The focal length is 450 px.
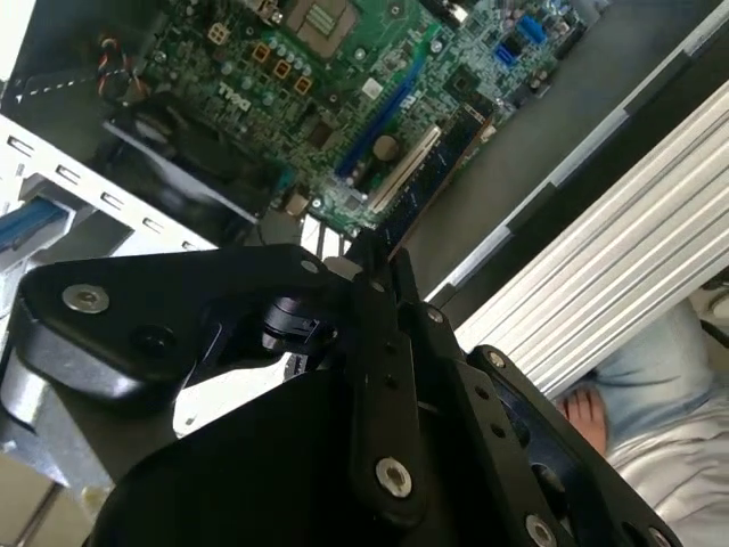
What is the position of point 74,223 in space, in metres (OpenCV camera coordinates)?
(-0.239, -0.040, 0.370)

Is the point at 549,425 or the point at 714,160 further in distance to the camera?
the point at 714,160

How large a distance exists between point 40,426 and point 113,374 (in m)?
0.017

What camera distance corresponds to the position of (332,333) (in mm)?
111

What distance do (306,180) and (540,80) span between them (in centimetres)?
20.1

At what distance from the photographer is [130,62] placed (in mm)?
328

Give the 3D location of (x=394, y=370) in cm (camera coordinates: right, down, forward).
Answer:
(0.6, 1.9, 8.5)

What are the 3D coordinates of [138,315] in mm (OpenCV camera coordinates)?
(-37, 7, 73)

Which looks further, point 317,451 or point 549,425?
point 549,425

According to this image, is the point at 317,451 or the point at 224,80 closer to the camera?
the point at 317,451

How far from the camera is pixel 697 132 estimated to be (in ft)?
1.254

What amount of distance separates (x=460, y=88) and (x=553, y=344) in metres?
0.299

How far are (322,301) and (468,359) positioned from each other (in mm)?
41

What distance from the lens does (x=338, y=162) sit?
1.237 ft

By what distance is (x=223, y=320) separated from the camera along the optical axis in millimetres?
91

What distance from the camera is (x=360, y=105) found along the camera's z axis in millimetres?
354

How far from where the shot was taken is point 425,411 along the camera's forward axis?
0.089m

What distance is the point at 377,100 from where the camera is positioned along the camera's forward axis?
0.353 meters

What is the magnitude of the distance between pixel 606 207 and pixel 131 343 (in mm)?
440

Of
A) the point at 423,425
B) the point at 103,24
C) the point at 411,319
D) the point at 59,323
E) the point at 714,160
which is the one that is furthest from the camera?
the point at 714,160

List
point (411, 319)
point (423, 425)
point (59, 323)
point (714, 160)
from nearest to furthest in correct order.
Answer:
point (59, 323), point (423, 425), point (411, 319), point (714, 160)

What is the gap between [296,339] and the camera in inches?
4.29
